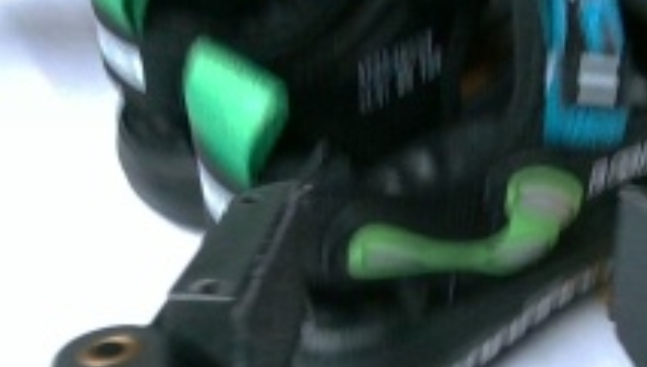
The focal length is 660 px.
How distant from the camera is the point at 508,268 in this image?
0.15 m

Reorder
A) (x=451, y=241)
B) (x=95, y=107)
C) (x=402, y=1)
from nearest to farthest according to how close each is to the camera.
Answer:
(x=451, y=241) → (x=402, y=1) → (x=95, y=107)

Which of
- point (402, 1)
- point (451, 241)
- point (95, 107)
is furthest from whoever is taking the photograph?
point (95, 107)

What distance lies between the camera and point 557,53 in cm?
15.0

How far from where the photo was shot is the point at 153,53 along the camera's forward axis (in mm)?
187

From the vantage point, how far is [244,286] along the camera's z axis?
0.07 m

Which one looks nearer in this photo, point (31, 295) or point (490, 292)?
point (490, 292)

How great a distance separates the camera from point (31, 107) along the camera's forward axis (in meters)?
0.28

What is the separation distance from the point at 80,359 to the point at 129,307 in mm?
151

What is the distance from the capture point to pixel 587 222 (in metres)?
0.16

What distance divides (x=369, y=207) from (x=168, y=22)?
89 millimetres

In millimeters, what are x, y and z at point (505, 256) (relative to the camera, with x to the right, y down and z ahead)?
(42, 17, 150)

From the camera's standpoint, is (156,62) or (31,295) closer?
(156,62)

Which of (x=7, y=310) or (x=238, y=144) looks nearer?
(x=238, y=144)

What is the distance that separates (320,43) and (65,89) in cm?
15.1

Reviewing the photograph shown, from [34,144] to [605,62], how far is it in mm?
213

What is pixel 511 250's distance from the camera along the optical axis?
0.15 meters

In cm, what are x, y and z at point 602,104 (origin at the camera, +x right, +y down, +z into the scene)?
(6.6, -1.9, 14.9)

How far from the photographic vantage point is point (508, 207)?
5.76 inches

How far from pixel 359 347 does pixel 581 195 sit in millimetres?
63

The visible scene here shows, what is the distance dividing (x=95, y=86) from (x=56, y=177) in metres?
0.05

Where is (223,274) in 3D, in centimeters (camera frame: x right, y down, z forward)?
(-1.1, 1.0, 7.5)

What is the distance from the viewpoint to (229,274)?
7.5cm
